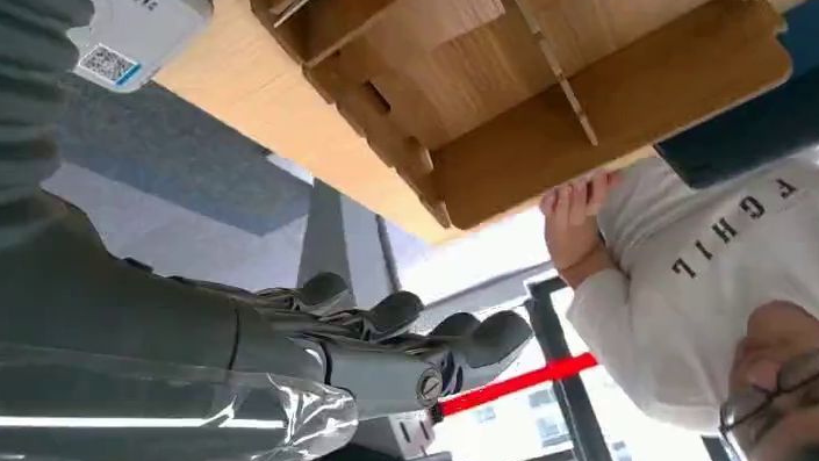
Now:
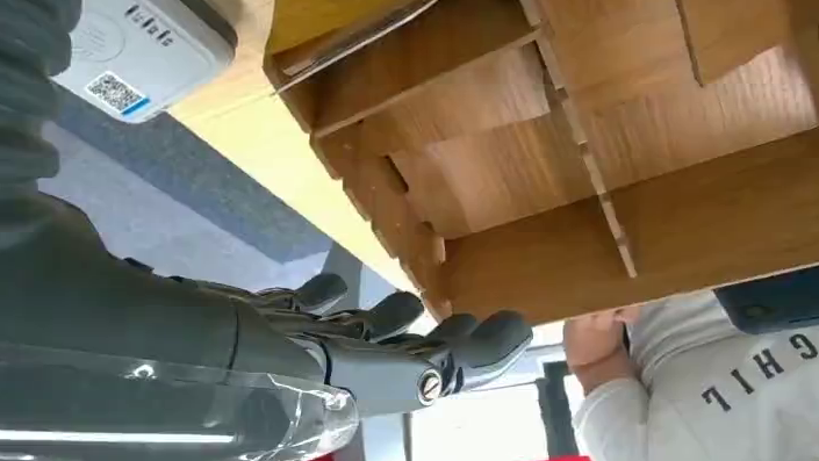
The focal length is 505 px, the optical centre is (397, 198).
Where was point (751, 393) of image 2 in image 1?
[711, 258]
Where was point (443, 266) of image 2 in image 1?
[432, 173]
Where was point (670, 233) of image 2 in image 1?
[621, 102]
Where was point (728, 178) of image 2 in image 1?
[662, 46]
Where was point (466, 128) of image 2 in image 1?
[435, 40]
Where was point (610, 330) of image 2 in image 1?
[586, 224]
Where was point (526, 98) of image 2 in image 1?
[483, 2]
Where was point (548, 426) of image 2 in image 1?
[543, 341]
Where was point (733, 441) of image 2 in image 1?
[704, 300]
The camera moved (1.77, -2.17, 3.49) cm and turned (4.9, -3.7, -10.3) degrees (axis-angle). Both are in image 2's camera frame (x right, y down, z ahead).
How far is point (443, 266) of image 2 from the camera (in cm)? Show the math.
Match in image 1: (432, 173)
Lens distortion: small
Corrected for the turn = (432, 173) rotated by (-4.9, 3.7, 10.3) degrees = (465, 226)
Disparity in y = 226 - 266 = -40 px
Pixels from centre = 226 - 198 = 28 px
Depth = (focal length · move down - pixels from centre · move ahead) / disparity = (505 · (-2.17) - 28 · 3.49) / (-40) = (-1095.85 - 97.72) / (-40) = -1193.57 / (-40) = 29.8 cm
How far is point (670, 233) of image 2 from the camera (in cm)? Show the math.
Match in image 1: (621, 102)
Lens distortion: small
Corrected for the turn = (621, 102) rotated by (-4.9, 3.7, 10.3) degrees = (669, 189)
Disparity in y = 189 - 233 = -44 px
Pixels from centre = 189 - 198 = -9 px
Depth = (focal length · move down - pixels from centre · move ahead) / disparity = (505 · (-2.17) - (-9) · 3.49) / (-44) = (-1095.85 - (-31.41)) / (-44) = -1064.44 / (-44) = 24.2 cm
